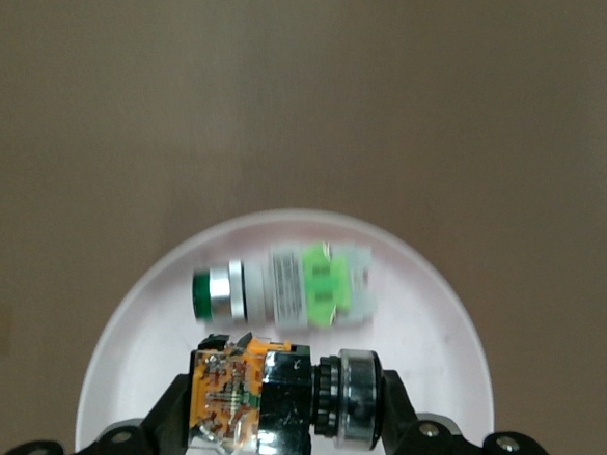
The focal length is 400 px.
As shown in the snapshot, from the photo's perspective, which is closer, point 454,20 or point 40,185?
point 40,185

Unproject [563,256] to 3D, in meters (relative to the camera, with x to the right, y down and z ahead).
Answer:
(0.149, 0.017, 0.224)

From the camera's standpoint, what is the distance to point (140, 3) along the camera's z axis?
22.5cm

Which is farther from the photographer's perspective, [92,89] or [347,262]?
[92,89]

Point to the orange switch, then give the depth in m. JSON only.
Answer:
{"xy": [279, 404], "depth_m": 0.135}

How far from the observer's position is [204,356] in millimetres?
143

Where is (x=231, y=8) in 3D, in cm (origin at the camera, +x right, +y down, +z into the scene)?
(-4.1, -12.4, 23.1)

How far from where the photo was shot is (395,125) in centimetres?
22.8

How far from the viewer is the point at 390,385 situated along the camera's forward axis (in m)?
0.138

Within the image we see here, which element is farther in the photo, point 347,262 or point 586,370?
point 586,370

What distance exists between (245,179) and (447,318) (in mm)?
126

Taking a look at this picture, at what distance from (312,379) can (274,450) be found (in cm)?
2.6

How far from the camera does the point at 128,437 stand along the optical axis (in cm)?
10.9

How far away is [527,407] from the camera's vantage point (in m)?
0.205

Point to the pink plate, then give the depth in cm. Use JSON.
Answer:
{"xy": [414, 284], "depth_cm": 20.4}

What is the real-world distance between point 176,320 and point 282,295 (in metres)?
0.056

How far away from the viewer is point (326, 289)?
0.587 feet

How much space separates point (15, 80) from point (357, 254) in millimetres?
195

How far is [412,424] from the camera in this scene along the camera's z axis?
0.112 m
